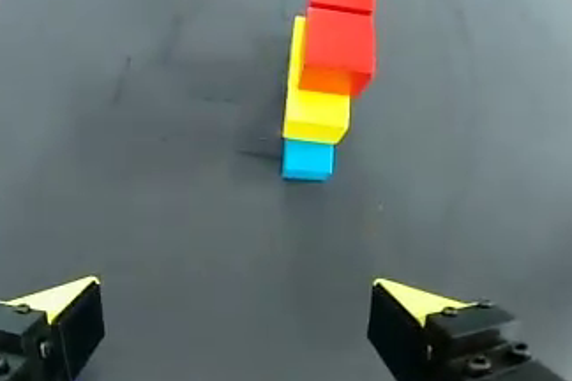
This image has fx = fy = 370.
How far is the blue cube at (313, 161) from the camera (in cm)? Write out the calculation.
True size ≈ 3.2 cm
Edge pixels: (282, 159), (331, 163)
Apparent size = √((331 − 282)² + (163 − 159)²) = 49 px
Distance from the camera = focal length × true size / apparent size = 370 × 3.2 / 49 = 24.2 cm
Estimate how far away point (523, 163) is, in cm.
25.2
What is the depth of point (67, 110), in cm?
27.9
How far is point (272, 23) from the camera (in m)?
0.29
